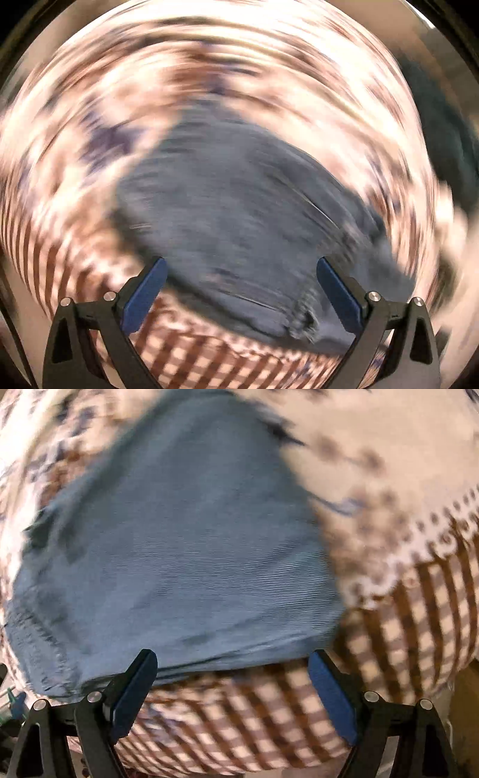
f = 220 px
Input: What is the distance between the camera and point column 328, row 531 (m)? A rough figure will do.
Output: 0.14
Input: In the actual world, point column 143, row 665 is how far from point column 149, row 584 (m)? A rough figure will do.
Output: 0.07
Input: What distance is point column 378, row 485 from the camera at (m)? A rough figure will do.
Output: 0.12
Input: From where this photo was taken, how far away is point column 205, row 529 (m)? A rough figure will do.
Output: 0.14
Input: Need depth of point column 143, row 665 from the camera. Report lengths in m. A rough figure will do.
Output: 0.09
